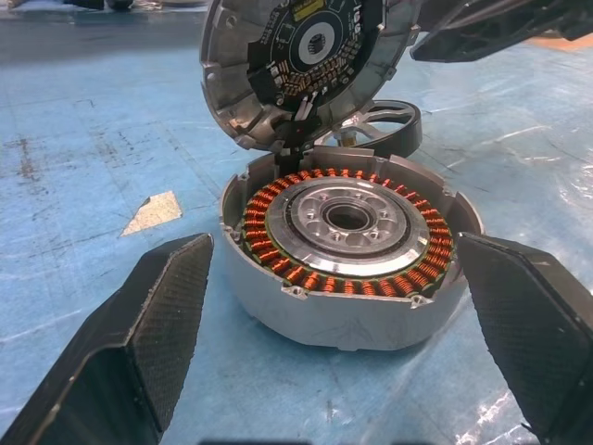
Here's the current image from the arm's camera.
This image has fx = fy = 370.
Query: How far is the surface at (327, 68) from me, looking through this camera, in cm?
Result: 14.6 centimeters
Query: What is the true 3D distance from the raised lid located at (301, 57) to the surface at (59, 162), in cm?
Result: 16.0 centimeters
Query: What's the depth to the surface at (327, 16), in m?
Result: 0.129 meters
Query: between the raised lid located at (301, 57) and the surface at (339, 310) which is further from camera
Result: The raised lid located at (301, 57)
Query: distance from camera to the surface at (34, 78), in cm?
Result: 31.2 centimeters
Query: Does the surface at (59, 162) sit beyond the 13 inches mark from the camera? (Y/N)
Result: N
